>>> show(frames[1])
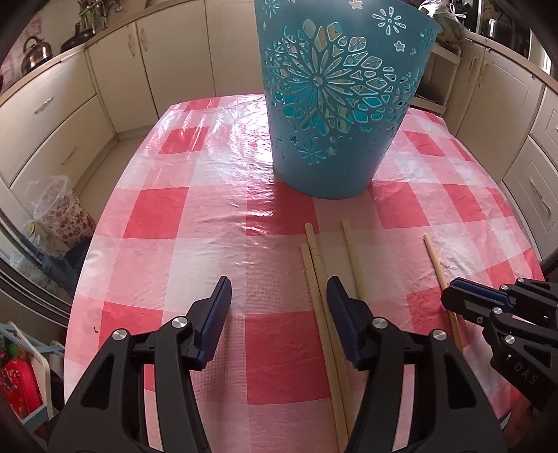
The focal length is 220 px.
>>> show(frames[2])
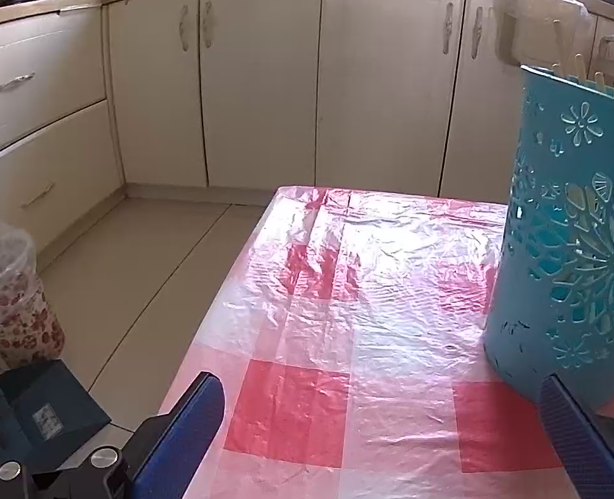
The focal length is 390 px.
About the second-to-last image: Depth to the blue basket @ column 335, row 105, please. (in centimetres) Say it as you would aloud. eleven centimetres
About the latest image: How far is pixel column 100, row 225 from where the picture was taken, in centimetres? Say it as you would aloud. one hundred twenty-five centimetres
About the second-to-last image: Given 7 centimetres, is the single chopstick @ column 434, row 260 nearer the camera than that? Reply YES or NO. NO
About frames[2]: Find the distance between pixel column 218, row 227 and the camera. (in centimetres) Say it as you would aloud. one hundred twenty centimetres
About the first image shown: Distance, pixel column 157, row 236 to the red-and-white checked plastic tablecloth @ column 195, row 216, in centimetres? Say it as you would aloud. four centimetres
